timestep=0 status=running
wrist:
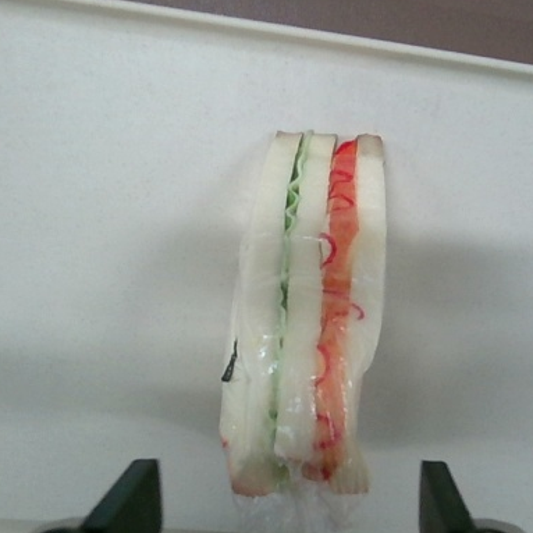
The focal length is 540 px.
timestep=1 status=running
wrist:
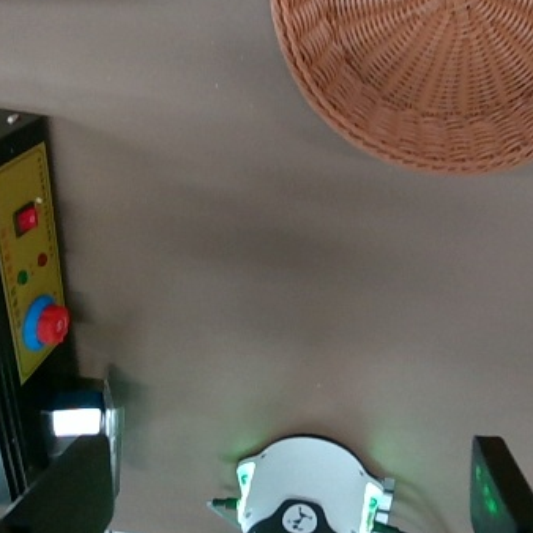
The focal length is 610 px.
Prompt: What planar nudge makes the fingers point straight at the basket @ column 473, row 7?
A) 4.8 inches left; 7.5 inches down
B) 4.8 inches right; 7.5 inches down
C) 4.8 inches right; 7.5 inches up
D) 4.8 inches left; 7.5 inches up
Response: C)

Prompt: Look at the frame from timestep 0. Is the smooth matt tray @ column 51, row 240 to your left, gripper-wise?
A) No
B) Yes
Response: B)

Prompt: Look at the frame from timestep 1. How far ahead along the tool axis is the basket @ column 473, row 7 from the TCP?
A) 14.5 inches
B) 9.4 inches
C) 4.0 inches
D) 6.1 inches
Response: A)

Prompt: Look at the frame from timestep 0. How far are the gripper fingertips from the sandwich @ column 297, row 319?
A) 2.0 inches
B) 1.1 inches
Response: A)

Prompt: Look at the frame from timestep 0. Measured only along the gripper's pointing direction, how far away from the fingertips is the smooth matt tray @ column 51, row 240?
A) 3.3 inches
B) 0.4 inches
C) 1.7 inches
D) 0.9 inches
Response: A)

